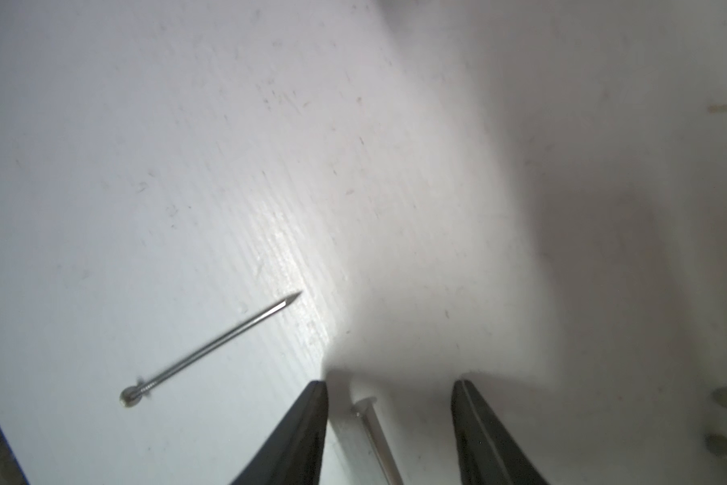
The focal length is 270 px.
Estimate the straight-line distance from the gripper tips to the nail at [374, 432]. roughly 0.5 inches
